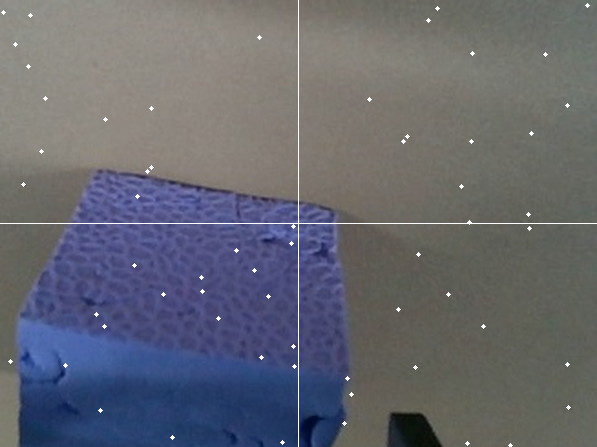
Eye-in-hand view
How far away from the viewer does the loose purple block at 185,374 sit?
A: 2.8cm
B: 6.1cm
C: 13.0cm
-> C
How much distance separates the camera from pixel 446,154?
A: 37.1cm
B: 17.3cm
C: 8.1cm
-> B
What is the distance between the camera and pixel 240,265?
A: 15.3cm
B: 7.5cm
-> A
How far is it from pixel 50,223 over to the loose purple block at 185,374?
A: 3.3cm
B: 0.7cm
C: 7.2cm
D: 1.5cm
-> C
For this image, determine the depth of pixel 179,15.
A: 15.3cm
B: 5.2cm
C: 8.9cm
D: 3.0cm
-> A
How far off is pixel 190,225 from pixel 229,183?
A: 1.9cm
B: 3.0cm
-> A
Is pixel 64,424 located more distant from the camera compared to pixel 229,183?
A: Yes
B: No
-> B
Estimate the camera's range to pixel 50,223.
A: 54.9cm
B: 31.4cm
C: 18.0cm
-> C
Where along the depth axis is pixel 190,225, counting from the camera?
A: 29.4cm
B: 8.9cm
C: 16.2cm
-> C
